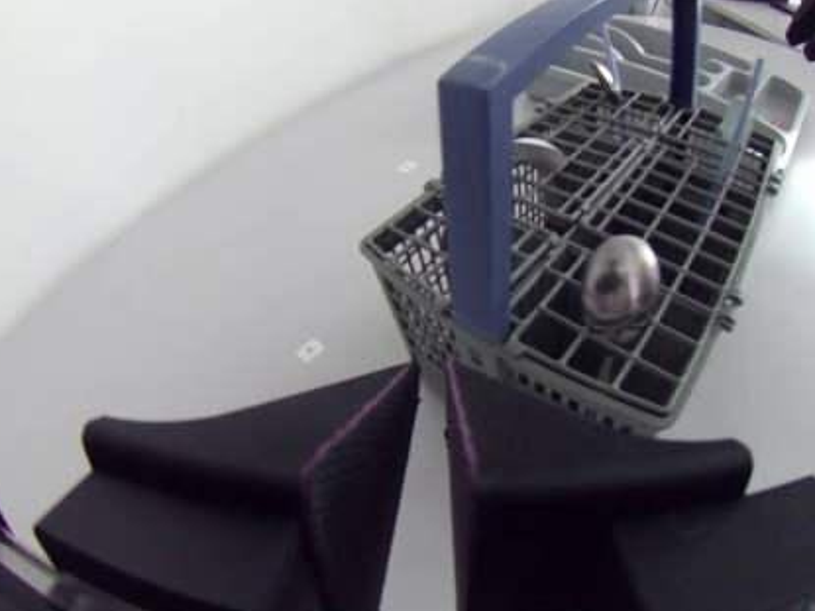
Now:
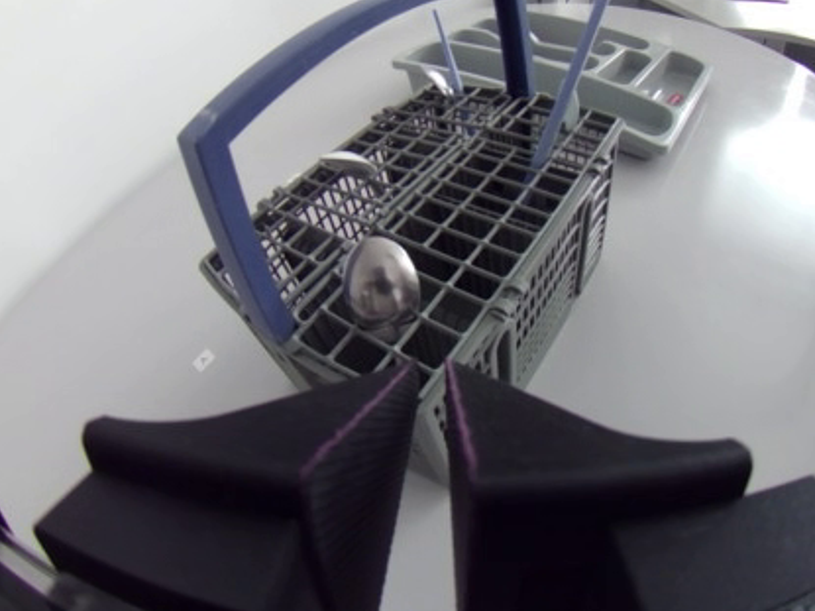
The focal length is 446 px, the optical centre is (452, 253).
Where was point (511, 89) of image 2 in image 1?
[673, 98]
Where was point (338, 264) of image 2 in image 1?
[549, 258]
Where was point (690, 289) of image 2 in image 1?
[807, 311]
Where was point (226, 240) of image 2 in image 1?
[484, 216]
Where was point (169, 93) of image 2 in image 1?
[261, 68]
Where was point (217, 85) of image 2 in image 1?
[310, 65]
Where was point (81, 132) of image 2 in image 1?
[163, 98]
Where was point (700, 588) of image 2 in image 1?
on the gripper
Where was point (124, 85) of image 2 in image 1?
[214, 54]
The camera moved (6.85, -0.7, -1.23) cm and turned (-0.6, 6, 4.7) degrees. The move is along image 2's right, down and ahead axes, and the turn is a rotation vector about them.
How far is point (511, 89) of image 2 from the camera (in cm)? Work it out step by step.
Match in image 1: (673, 98)
Lens distortion: too large to triangulate
Depth by eye ≈ 28.0 cm
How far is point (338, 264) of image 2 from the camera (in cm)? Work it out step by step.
Match in image 1: (549, 258)
Lens distortion: small
With the camera's turn undone = (549, 258) rotated by (0.6, -6, -4.7) degrees = (501, 247)
Parallax in x = 501 − 338 = 163 px
Pixels from centre = 501 − 452 = 49 px
Depth = (focal length × move right − pixels from centre × move ahead) ÷ parallax = (446 × 6.85 − 49 × (-1.23)) ÷ 163 = (3055.1 − (-60.27)) ÷ 163 = 3115.37 ÷ 163 = 19.1 cm
